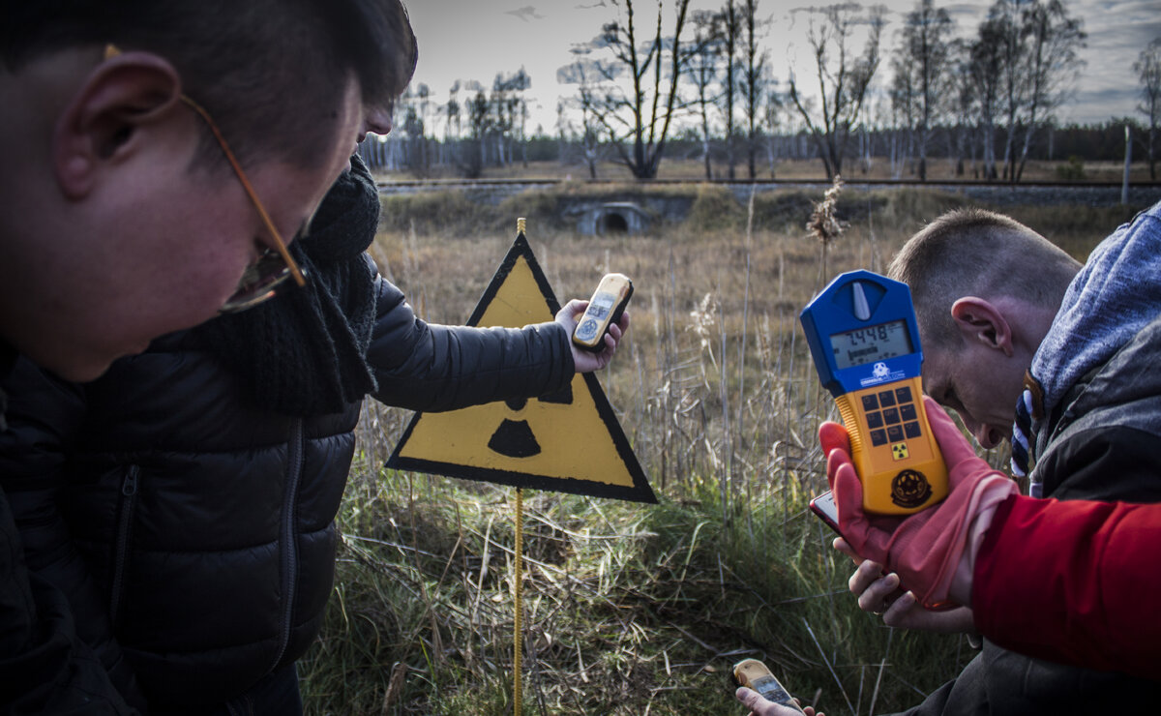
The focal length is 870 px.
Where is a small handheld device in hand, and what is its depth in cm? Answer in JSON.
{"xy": [878, 389], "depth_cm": 53.9}
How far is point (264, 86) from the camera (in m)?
0.37
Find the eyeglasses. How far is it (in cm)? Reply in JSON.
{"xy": [269, 260], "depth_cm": 42.7}
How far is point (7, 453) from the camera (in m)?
0.46
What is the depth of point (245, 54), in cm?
36.4
